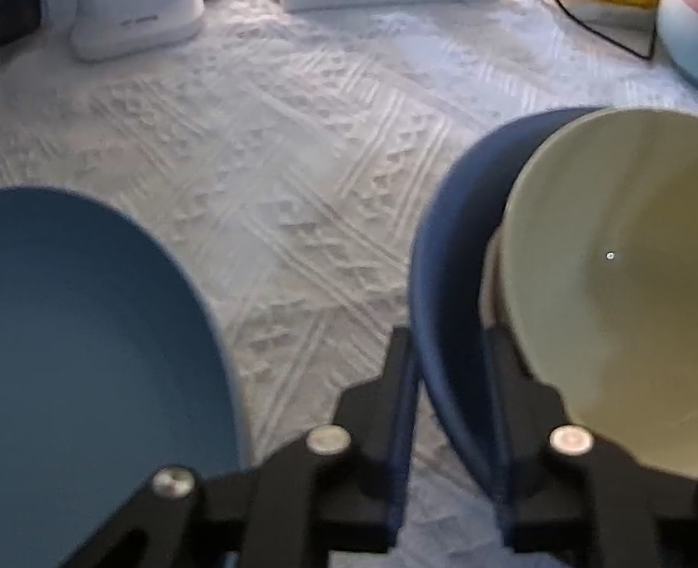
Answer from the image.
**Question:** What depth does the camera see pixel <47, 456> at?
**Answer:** 16 centimeters.

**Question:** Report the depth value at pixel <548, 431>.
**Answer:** Maybe 8 centimeters.

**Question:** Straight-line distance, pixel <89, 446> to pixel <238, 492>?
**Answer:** Just about 12 centimeters.

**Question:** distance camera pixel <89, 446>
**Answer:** Roughly 16 centimeters.

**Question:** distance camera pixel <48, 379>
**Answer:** It's roughly 18 centimeters from the lens.

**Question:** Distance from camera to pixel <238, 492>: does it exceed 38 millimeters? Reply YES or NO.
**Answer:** YES

